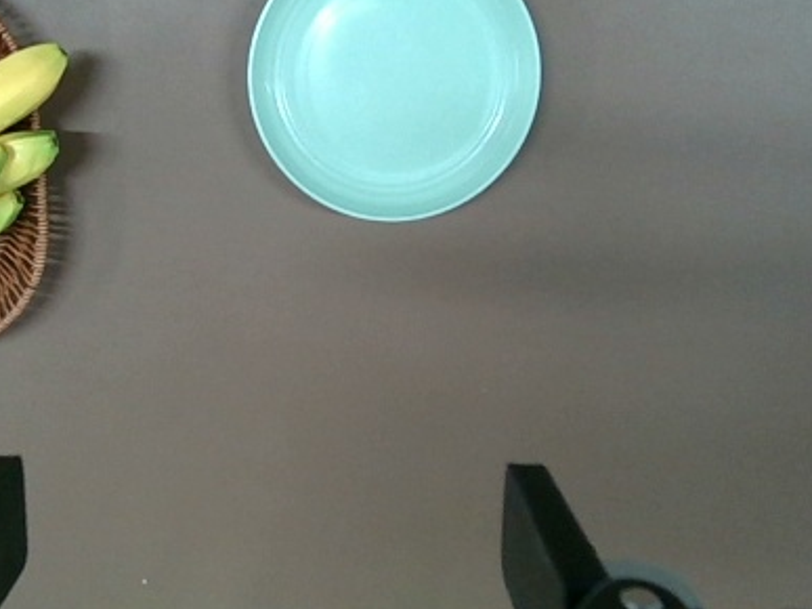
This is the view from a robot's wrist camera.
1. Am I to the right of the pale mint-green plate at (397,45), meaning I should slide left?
Nope
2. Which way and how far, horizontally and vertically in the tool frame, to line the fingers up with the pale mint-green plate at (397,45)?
3 in right / 5 in up
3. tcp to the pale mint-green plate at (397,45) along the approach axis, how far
16 in
